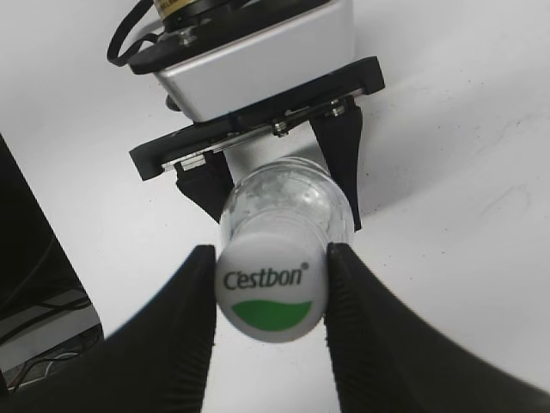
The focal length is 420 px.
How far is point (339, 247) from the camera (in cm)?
11.4
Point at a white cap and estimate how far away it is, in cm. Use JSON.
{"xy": [271, 286], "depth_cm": 10.6}
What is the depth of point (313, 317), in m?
0.107
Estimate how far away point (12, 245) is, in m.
0.452
